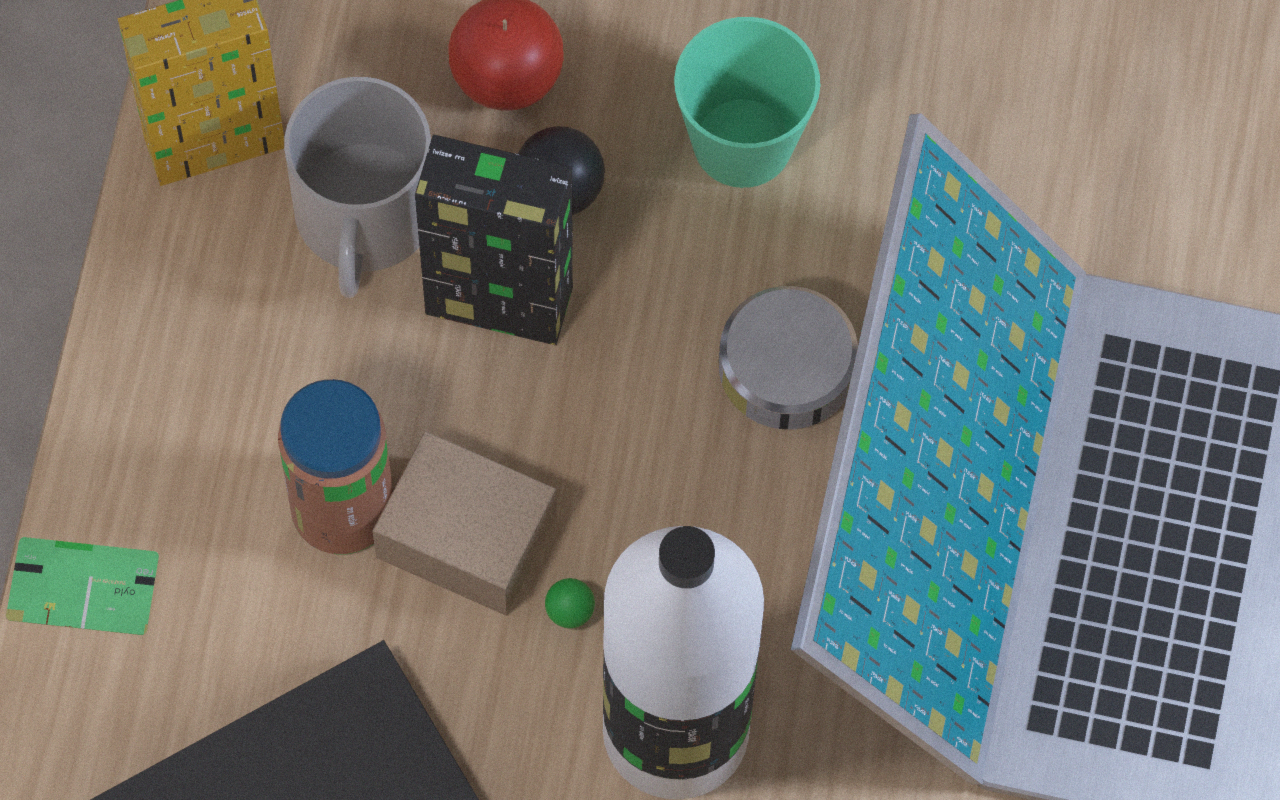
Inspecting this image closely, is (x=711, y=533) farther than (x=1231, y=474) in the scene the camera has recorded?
No

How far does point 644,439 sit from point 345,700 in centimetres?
25.6

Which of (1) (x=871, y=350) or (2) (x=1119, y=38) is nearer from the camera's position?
(1) (x=871, y=350)

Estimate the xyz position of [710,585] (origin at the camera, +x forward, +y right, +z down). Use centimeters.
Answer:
(232.6, 3.8, 10.0)

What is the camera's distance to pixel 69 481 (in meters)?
2.649

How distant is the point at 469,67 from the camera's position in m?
2.698

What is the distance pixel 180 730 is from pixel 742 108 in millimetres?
535

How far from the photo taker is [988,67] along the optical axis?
2761 mm

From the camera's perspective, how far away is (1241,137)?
2.745m

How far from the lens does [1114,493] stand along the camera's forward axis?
264.0cm

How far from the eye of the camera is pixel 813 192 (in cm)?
272.7

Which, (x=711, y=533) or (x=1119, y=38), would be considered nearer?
(x=711, y=533)

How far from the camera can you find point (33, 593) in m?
2.621

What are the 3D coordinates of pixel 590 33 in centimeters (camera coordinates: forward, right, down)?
(276.7, -3.2, -23.5)

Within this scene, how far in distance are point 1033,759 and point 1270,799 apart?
5.60 inches

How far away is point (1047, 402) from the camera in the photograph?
265.0cm

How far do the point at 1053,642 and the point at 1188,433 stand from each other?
162mm
